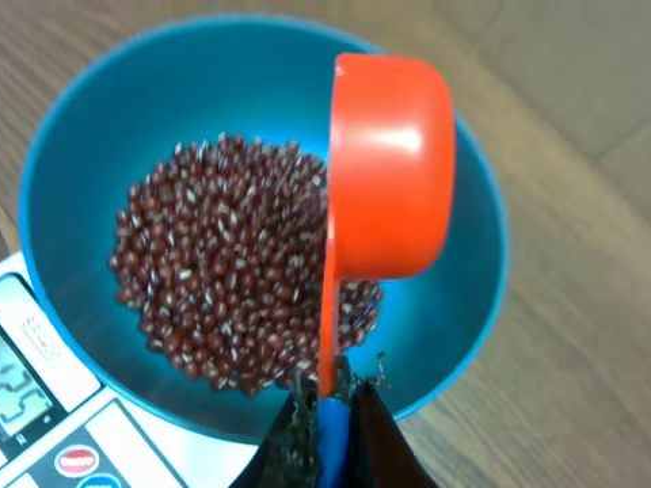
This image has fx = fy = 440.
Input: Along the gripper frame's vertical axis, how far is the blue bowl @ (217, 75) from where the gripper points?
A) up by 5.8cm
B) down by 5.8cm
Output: A)
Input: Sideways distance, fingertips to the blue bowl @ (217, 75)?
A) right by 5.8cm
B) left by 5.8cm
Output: B)
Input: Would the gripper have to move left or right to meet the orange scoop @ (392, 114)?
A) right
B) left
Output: A)
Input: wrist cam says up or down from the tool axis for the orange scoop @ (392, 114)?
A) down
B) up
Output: B)
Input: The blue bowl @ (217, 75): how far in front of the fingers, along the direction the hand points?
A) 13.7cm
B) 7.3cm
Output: A)
